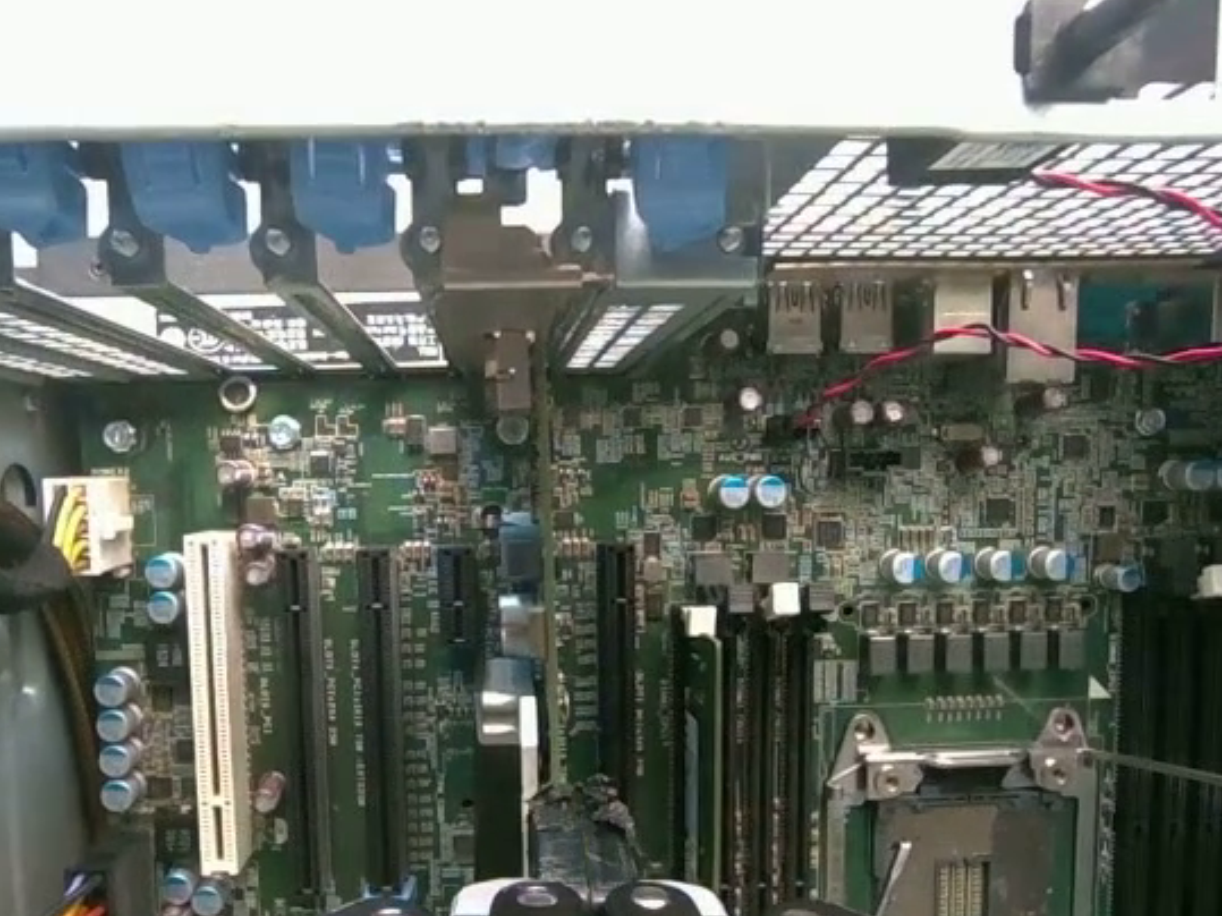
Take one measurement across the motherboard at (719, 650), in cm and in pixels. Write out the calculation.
Physical size ≈ 27.5 cm
Endpoints: (97, 635), (1124, 660)
Apparent size = sqrt((1124 - 97)^2 + (660 - 635)^2) = 1027 px
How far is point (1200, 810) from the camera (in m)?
0.245
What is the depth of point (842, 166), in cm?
13.5
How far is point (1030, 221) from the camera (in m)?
0.167
